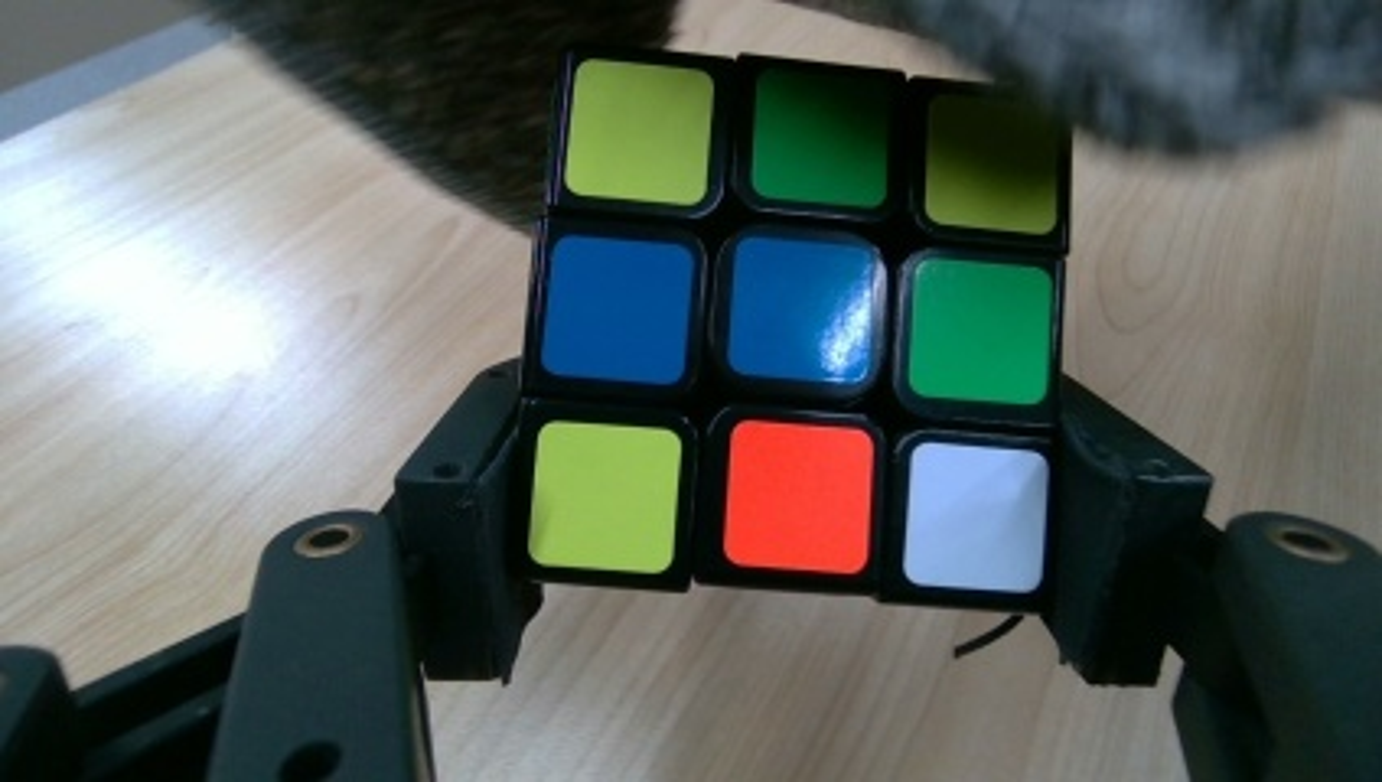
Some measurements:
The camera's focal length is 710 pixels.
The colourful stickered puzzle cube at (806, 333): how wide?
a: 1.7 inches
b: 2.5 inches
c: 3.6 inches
b: 2.5 inches
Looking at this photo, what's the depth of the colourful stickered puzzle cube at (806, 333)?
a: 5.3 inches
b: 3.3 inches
b: 3.3 inches
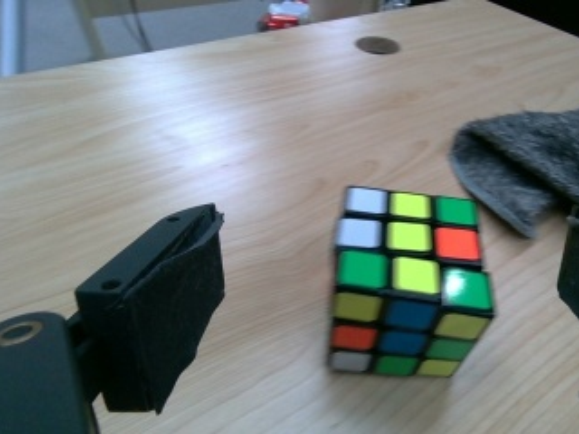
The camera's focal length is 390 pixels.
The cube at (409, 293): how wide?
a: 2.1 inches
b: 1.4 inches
a: 2.1 inches
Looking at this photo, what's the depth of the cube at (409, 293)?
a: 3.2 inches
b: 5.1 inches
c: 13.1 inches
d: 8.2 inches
b: 5.1 inches
